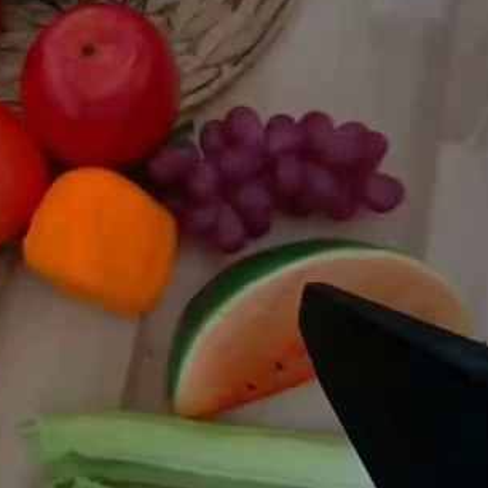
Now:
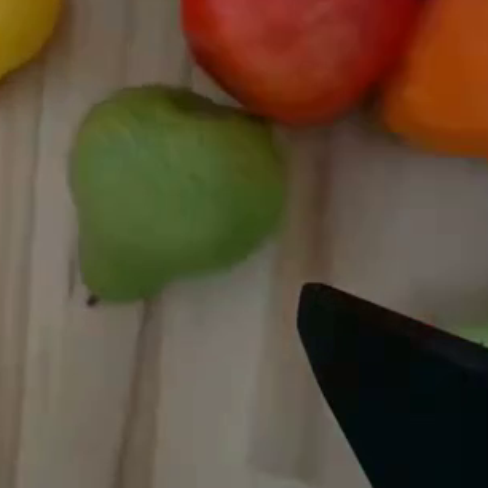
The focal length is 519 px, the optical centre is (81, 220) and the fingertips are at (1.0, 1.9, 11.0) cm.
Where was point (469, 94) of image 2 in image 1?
[43, 246]
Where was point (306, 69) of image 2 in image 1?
out of view
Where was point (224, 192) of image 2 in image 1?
out of view
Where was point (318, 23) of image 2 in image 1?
out of view
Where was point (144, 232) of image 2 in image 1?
out of view
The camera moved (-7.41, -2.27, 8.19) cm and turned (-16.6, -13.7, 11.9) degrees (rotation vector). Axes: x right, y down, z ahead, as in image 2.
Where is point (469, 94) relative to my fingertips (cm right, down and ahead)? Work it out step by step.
In image 1: (43, 246)
Lens distortion: small
With the camera's turn undone = (43, 246) rotated by (16.6, 13.7, -11.9) degrees = (159, 87)
Parallax in x = 159 - 469 = -310 px
Pixels from centre = 159 - 81 = 78 px
Depth = (focal length × move right - pixels from centre × move ahead) / parallax = (519 × (-7.41) - 78 × 8.19) / (-310) = (-3845.79 - 638.82) / (-310) = -4484.61 / (-310) = 14.5 cm
Right of the camera ≈ 11.0 cm
Down from the camera ≈ -3.6 cm
Offset = (right, down, depth) - fingertips = (11.0, -3.6, 14.5) - (1.0, 1.9, 11.0) = (10.0, -5.5, 3.5) cm
Between the fingers? no
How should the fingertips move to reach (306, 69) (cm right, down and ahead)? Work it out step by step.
In image 1: out of view, so can't triangulate
Estimated depth ≈ 15.6 cm
Right of the camera = (x - centre x) × depth / focal length = (306 - 81) × 15.6 / 519 = 6.8 cm
Down from the camera = (y - centre y) × depth / focal length = (69 - 220) × 15.6 / 519 = -4.5 cm
Offset = (right, down, depth) - fingertips = (6.8, -4.5, 15.6) - (1.0, 1.9, 11.0) = (5.8, -6.4, 4.6) cm
Between the fingers? no
